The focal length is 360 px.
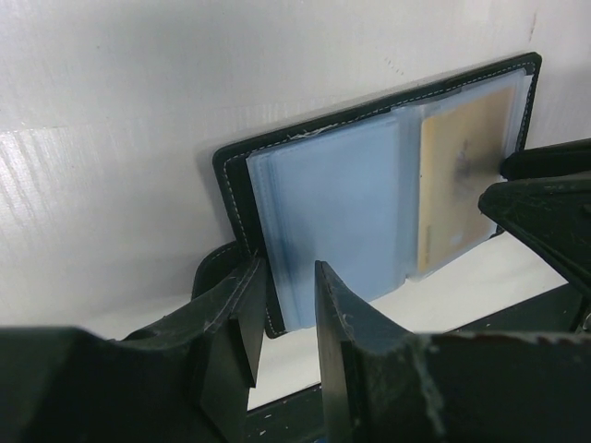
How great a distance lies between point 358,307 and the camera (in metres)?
0.09

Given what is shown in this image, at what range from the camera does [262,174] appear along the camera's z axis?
133mm

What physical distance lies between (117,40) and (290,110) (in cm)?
5.9

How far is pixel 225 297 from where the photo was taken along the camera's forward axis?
0.10 m

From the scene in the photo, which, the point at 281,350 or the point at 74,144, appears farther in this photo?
the point at 281,350

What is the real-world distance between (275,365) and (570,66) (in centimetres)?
21.8

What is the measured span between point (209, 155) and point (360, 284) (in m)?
0.10

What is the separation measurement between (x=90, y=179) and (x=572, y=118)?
240mm

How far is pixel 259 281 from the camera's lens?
12.8 centimetres

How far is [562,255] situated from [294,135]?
113mm

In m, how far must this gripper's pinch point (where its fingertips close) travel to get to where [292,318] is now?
0.04

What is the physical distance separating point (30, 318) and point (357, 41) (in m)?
0.16

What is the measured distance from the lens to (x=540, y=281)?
10.85 inches

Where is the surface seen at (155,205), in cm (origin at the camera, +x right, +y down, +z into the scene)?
(-5.2, -0.7, 12.9)

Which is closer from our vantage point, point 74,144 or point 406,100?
point 74,144

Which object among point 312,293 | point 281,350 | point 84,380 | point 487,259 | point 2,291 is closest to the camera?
point 84,380

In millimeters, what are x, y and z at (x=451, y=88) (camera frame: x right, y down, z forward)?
(65, -58, 153)

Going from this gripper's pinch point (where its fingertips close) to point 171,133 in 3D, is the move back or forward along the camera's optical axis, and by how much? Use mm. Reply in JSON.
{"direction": "back", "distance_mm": 29}

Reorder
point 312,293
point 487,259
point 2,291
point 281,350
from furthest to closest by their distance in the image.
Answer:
point 487,259, point 281,350, point 312,293, point 2,291

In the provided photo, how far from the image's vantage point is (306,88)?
132 mm

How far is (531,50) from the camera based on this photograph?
16.6 centimetres

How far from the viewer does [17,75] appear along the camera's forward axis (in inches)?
3.84

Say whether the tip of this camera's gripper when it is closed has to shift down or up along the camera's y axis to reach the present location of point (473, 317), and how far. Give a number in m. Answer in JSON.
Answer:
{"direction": "down", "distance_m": 0.051}

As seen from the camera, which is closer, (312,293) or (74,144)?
(74,144)

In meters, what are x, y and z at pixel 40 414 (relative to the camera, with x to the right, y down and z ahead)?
(-0.022, 0.016, 0.030)

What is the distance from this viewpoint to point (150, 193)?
0.416 ft

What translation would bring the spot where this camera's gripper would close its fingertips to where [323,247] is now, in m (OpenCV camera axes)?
(0.015, -0.006, 0.011)
